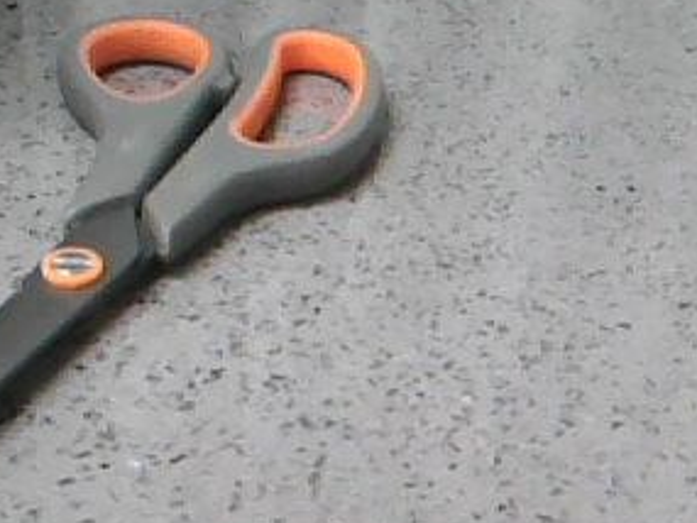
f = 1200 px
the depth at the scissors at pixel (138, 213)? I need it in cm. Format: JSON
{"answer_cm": 25.2}
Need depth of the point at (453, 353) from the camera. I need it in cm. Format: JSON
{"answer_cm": 22.9}
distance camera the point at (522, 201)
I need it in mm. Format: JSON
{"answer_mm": 279}
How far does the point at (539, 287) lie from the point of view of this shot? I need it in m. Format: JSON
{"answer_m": 0.250}
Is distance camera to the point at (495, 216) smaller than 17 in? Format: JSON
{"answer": true}
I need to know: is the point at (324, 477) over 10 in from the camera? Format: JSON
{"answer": false}
